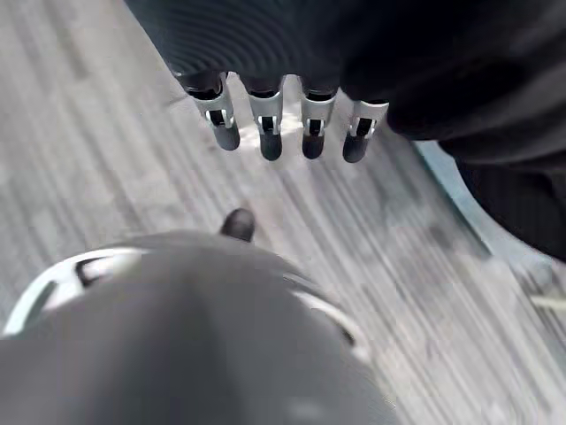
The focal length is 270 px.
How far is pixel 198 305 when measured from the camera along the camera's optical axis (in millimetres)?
141

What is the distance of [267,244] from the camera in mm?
568

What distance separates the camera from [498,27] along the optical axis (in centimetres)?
7.1

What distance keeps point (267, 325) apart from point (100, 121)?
0.621 metres

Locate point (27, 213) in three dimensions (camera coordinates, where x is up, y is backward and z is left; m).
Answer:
(0.016, -0.509, 0.506)

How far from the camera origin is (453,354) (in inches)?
23.52

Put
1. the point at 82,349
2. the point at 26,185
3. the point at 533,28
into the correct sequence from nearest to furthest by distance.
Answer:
the point at 533,28 → the point at 82,349 → the point at 26,185

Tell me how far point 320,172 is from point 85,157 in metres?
0.490

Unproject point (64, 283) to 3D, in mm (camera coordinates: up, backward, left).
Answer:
(-49, -211, 180)

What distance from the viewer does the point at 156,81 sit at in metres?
0.583

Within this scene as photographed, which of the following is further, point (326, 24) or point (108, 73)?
point (108, 73)

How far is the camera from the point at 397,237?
0.617 meters

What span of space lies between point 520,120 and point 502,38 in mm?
39

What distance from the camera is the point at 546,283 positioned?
0.664 meters

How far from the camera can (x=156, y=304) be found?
0.139 meters

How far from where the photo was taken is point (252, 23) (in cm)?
9.1

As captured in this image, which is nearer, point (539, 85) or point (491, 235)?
point (539, 85)

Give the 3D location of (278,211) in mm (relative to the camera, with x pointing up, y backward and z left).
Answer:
(23, -584, 29)

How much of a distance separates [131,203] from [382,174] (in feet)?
1.812

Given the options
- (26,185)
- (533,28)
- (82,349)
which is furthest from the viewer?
(26,185)

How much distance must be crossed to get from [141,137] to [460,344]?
0.831 meters

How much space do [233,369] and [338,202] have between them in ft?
1.726
